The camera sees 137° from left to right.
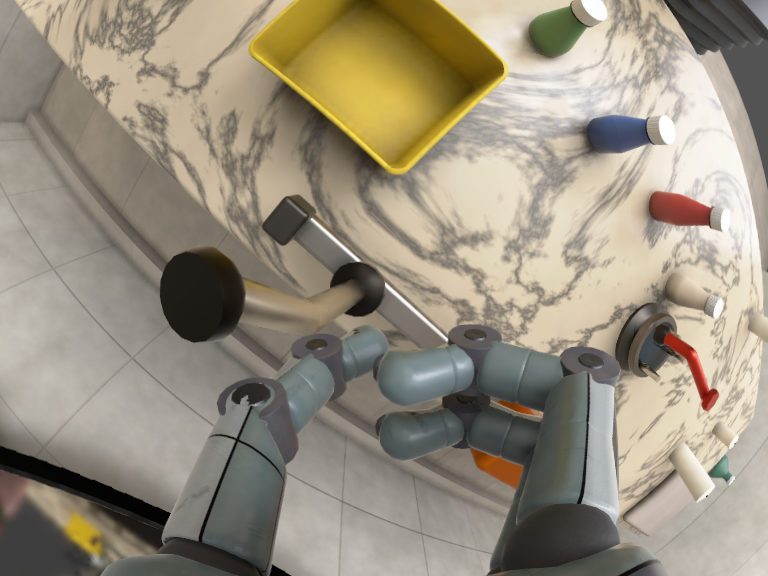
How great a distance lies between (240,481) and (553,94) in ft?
1.25

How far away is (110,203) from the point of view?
1.03m

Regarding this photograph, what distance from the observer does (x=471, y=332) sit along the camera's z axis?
9.0cm

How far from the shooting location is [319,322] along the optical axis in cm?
13.2

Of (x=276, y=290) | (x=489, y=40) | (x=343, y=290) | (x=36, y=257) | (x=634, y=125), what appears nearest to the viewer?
(x=276, y=290)

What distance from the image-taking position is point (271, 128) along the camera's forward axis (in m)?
0.26

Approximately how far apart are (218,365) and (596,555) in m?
1.29

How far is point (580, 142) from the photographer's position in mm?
277

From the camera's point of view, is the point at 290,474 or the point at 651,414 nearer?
the point at 651,414

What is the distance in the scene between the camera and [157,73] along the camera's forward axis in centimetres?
22.9

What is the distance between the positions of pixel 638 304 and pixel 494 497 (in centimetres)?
194.2

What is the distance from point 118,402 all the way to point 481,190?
1.00 metres

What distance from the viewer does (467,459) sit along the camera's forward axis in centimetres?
157.6

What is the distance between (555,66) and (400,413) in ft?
1.19

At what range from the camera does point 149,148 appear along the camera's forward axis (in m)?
0.26

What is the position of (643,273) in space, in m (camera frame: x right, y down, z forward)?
(0.348, -0.019, 0.331)

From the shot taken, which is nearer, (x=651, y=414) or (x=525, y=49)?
(x=525, y=49)

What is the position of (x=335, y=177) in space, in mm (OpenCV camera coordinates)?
(-45, -103, 283)

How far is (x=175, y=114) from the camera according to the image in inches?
9.78

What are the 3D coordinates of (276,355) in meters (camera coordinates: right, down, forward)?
(-0.462, 0.290, 1.303)

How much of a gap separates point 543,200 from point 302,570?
1.06 m

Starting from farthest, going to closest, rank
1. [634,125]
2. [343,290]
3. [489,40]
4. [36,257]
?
[36,257]
[489,40]
[634,125]
[343,290]

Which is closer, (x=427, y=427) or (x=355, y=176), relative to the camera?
(x=427, y=427)
